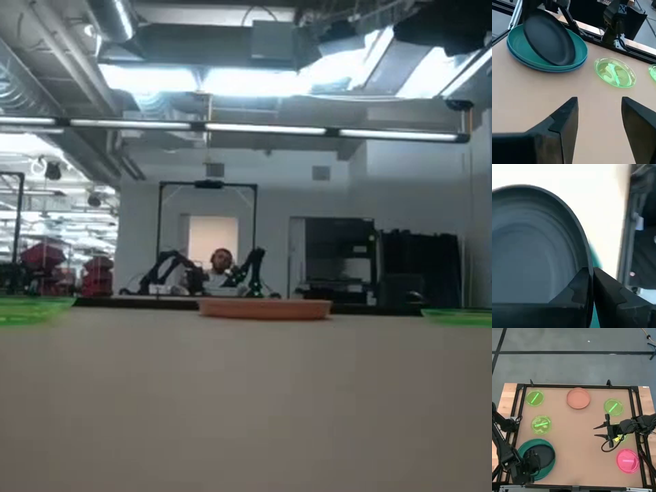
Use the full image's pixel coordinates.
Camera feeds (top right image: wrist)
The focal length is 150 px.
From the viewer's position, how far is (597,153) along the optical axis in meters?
0.301

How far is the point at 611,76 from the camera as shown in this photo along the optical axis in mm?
492

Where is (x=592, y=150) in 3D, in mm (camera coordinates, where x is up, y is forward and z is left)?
(-141, 304, -39)

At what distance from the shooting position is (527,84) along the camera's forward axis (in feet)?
1.268

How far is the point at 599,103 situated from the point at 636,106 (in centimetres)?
31.9

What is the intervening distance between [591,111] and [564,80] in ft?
0.383

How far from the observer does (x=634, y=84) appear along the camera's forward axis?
0.496 m

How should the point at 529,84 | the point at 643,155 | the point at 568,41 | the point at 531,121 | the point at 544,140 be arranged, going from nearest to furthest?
the point at 544,140 < the point at 643,155 < the point at 531,121 < the point at 529,84 < the point at 568,41

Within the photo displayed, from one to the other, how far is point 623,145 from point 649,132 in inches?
11.69

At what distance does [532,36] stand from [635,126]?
413mm

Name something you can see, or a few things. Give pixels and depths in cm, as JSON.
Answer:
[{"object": "blue plate", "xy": [537, 64], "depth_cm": 40.9}]

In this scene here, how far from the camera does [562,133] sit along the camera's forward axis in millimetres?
63

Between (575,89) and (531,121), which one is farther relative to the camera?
(575,89)

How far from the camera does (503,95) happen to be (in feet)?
1.140

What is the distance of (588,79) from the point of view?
1.493 feet

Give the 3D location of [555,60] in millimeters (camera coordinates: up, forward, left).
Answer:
(64, 442, 53)

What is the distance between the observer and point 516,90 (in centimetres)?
36.5

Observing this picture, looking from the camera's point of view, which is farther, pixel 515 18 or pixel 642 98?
pixel 515 18
